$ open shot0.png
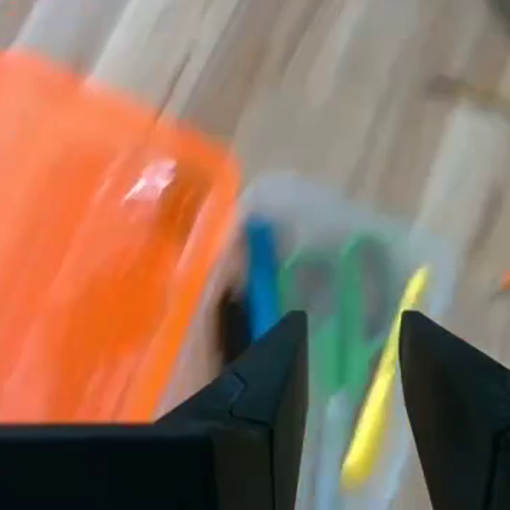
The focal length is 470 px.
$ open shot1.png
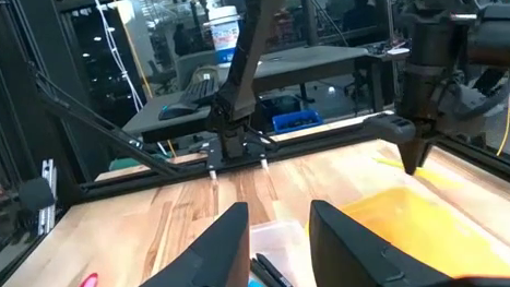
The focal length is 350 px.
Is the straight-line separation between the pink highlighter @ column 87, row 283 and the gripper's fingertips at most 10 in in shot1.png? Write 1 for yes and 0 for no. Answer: 0
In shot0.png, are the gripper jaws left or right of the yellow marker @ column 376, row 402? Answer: Left
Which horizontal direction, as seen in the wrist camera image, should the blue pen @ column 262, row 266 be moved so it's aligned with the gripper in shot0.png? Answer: Right
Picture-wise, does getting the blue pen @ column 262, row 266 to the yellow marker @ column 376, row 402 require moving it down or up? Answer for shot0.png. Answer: Down
